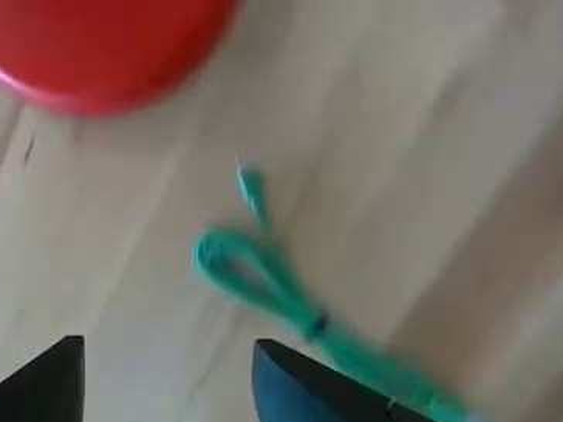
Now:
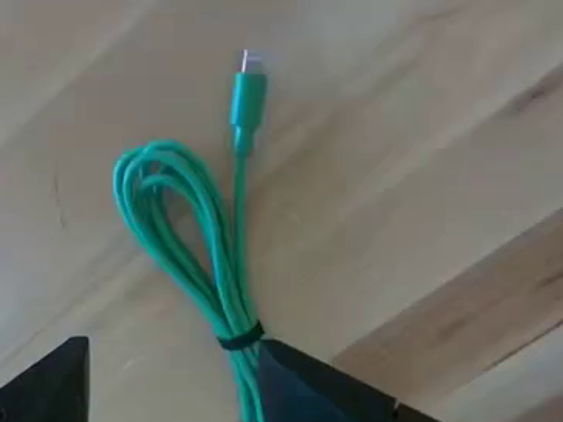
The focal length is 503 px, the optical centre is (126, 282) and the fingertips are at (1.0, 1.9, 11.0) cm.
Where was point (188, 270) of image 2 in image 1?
[259, 296]
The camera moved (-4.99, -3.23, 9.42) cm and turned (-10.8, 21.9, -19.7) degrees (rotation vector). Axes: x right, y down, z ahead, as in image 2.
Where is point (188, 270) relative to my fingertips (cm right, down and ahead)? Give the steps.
Same point in image 1: (259, 296)
Lens distortion: small
With the camera's turn undone = (259, 296) rotated by (10.8, -21.9, 19.7) degrees = (71, 213)
Disparity in x = 71 - 188 = -117 px
Pixels from centre = 71 - 126 = -55 px
Depth = (focal length · move right - pixels from centre · move ahead) / disparity = (503 · (-4.99) - (-55) · 9.42) / (-117) = (-2509.97 - (-518.1)) / (-117) = -1991.87 / (-117) = 17.0 cm
Right of the camera = (x - centre x) · depth / focal length = (188 - 126) · 17.0 / 503 = 2.1 cm
Down from the camera = (y - centre y) · depth / focal length = (270 - 282) · 17.0 / 503 = -0.4 cm
From the fingertips = (right, down, depth) - fingertips = (2.1, -0.4, 17.0) - (1.0, 1.9, 11.0) = (1.1, -2.3, 6.0) cm
If I closed now, would that point be between the fingertips? no
